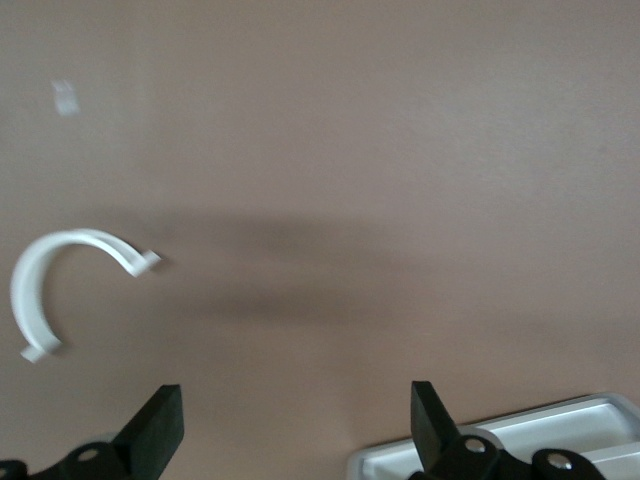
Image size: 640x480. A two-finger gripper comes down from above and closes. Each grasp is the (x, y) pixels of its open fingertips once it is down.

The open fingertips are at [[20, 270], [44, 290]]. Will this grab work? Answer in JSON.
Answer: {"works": true}

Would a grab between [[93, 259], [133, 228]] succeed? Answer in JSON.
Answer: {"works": true}

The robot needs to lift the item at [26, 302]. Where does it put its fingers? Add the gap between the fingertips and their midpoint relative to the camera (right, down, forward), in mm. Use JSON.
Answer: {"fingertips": [[41, 236], [60, 259]], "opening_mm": 33, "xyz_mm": [-310, 4, 437]}

